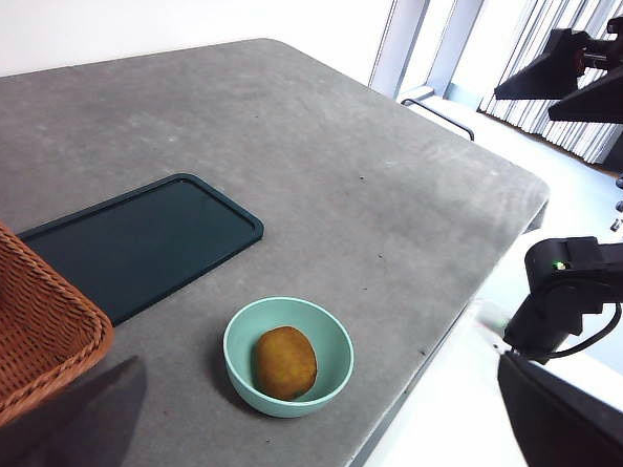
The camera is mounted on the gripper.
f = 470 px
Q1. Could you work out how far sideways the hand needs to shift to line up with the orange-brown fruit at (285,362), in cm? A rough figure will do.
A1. My estimate is 4 cm left.

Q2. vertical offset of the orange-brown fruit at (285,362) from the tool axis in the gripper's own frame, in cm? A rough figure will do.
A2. Go 18 cm down.

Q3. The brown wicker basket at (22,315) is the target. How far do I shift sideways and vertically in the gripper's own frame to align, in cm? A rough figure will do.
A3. Go 27 cm left and 13 cm down.

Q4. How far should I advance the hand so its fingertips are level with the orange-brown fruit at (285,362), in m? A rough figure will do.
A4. Roughly 0.27 m ahead of the tips.

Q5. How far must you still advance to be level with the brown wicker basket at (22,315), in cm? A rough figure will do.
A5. 27 cm forward.

